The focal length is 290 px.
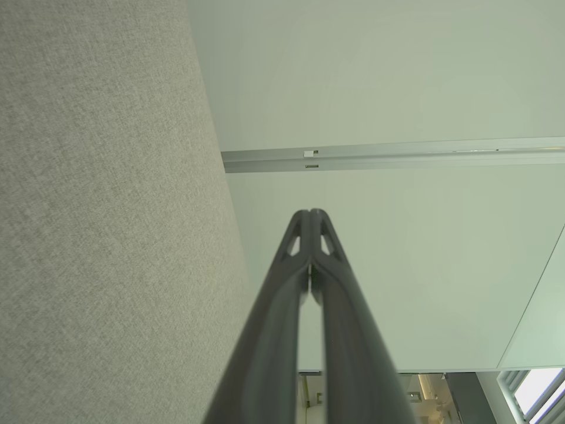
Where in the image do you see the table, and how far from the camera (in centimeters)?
[53,212], 15.7 centimeters

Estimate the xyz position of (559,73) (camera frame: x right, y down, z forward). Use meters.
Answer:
(0.576, -0.289, 0.528)

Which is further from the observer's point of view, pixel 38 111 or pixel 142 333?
pixel 142 333

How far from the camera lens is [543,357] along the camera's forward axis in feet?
3.159

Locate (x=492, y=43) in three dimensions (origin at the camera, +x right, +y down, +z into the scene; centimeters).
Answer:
(42.2, -33.8, 52.5)

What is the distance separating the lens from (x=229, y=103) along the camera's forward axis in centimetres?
68.5

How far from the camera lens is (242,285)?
49.6cm

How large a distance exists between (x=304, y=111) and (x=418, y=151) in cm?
29.0

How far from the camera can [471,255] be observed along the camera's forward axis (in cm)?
79.4

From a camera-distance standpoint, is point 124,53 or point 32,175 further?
point 124,53

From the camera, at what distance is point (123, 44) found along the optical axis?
0.678 feet

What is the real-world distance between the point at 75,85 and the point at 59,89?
0.012 metres

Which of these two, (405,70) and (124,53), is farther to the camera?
(405,70)

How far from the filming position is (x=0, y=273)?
0.435ft

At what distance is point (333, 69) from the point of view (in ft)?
2.013

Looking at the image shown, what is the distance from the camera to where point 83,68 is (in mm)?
173

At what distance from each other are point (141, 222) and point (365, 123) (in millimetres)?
577

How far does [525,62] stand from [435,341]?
90.0cm
